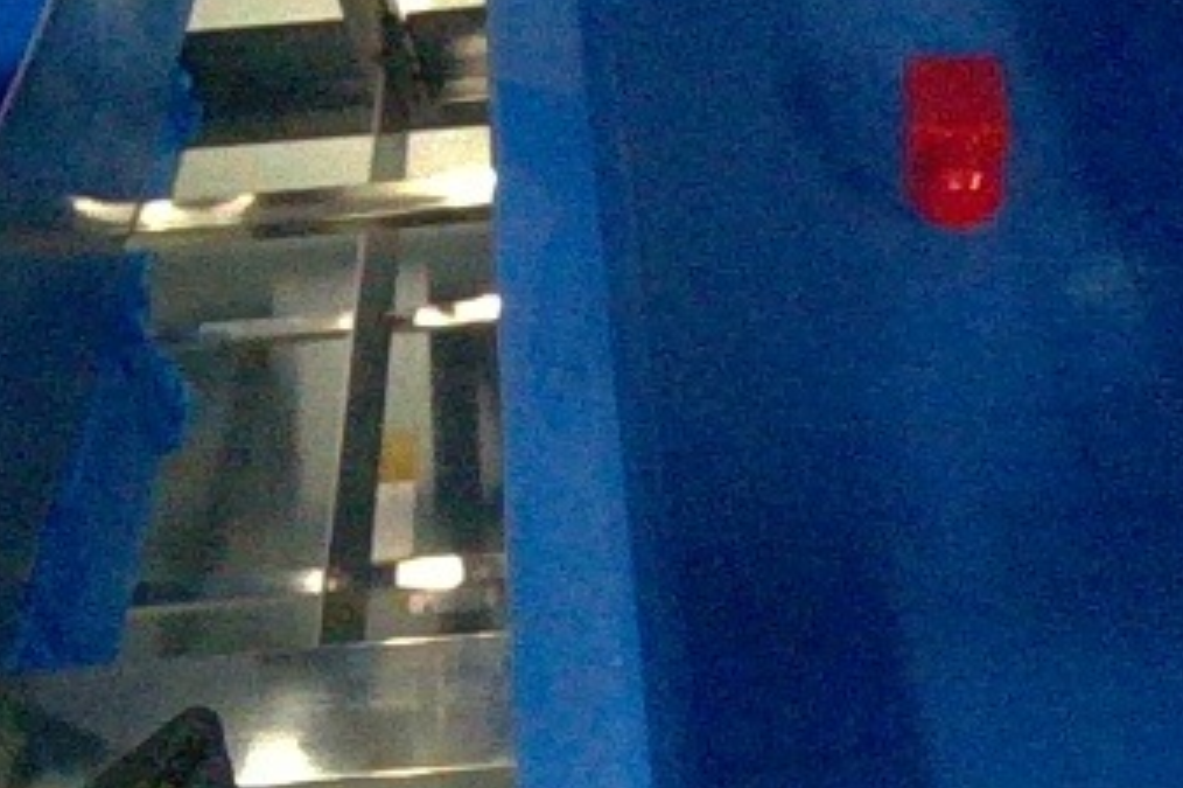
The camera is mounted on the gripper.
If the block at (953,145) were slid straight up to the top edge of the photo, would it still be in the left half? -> no
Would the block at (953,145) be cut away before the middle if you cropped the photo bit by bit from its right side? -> yes
